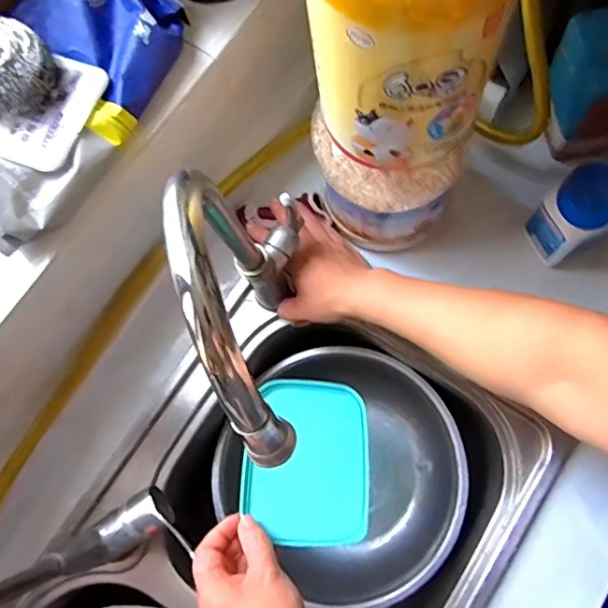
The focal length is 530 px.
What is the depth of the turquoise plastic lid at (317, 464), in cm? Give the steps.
Edge pixels: (303, 379), (303, 548)
True size ≈ 15.6 cm
Size in the image = 548 − 379 = 169 px
Distance = focal length × true size ÷ size in the image = 530 × 15.6 ÷ 169 = 48.9 cm
